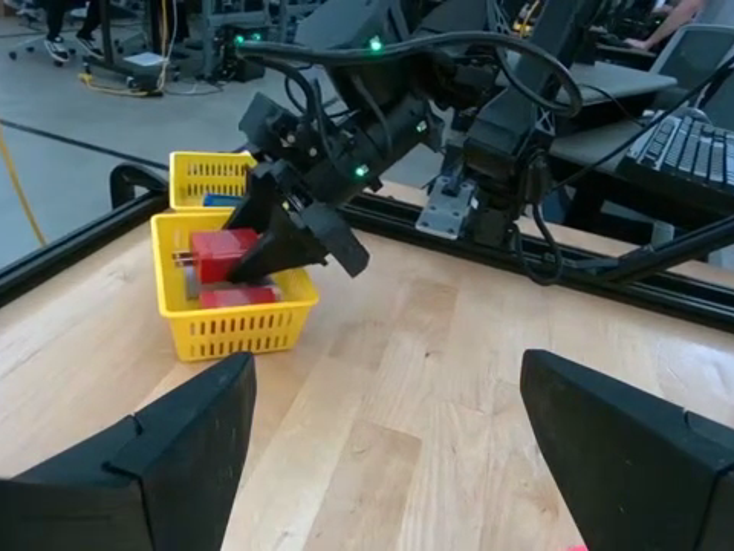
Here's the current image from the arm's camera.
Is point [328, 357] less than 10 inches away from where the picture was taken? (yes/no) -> no
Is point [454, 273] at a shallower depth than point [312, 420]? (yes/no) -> no
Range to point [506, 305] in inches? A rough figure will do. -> 20
